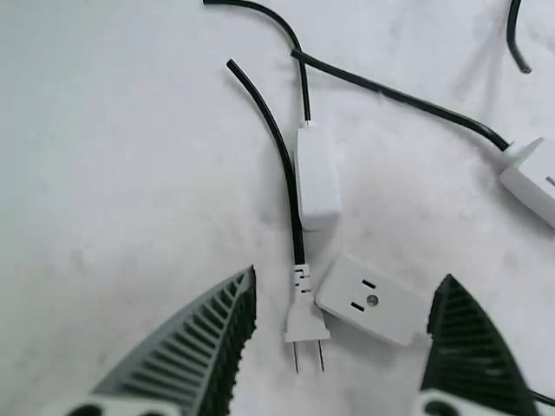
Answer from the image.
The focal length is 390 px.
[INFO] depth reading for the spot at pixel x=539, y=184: 7.1 inches
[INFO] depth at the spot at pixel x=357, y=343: 7.5 inches
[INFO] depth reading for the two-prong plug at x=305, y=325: 7.5 inches
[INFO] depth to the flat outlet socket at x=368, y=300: 6.9 inches
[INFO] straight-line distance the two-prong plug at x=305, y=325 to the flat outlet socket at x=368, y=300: 1.4 inches
